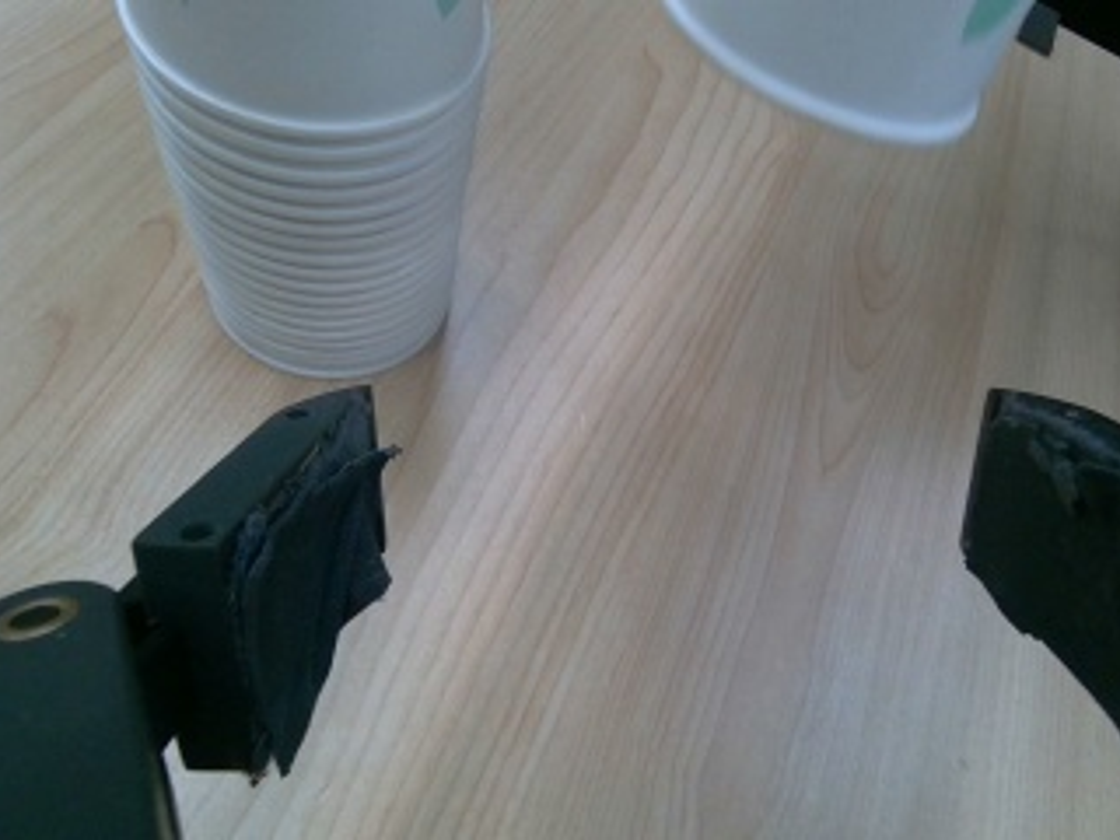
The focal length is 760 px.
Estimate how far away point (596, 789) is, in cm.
19.1
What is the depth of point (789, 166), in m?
0.317
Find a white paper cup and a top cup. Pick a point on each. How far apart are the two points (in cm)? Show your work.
White paper cup: pixel (880, 64), depth ≈ 12.5 cm
Top cup: pixel (316, 68), depth ≈ 13.4 cm
Gap across the image ≈ 9.7 cm
Depth gap = 13.4 - 12.5 = 0.9 cm
Distance = √(gap across the image² + depth gap²) = √(9.7² + 0.9²) = 9.7 cm
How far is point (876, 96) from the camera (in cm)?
12.9
